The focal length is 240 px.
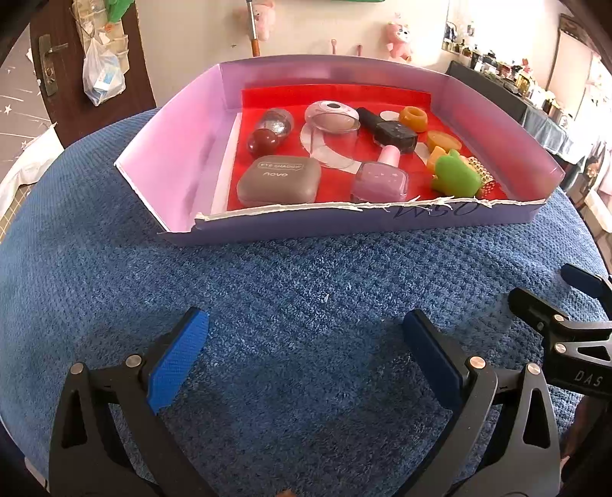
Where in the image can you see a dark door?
(57, 77)

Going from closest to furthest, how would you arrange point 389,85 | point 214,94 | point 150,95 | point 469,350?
point 469,350, point 214,94, point 389,85, point 150,95

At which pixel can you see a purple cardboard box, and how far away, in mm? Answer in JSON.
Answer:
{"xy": [172, 161], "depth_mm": 133}

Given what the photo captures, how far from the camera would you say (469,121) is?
0.709 feet

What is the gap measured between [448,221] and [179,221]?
171mm

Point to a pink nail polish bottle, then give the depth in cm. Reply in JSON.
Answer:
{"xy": [379, 185], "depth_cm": 13.6}

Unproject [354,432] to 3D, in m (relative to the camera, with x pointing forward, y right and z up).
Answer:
(0.078, 0.022, -0.083)

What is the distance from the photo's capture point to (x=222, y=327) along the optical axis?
0.107 metres

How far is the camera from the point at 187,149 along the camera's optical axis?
0.155 m

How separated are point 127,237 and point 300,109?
22.5 cm

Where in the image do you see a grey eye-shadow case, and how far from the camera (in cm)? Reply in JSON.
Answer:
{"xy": [279, 180], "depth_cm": 13.5}

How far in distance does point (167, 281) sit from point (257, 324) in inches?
2.40

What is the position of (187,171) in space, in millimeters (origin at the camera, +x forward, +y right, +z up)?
(155, -87, 54)

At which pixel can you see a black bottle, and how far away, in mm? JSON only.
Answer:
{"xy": [394, 134], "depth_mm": 185}

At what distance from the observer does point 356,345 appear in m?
0.103

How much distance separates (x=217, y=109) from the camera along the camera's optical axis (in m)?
0.221

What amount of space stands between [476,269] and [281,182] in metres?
0.138

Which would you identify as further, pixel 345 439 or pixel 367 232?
pixel 367 232

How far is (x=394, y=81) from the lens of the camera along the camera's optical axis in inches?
9.41

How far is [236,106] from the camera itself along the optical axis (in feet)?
0.837

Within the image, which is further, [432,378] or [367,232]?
[367,232]

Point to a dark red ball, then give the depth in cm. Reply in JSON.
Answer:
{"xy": [263, 140], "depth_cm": 17.2}

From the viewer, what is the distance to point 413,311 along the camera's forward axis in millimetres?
101
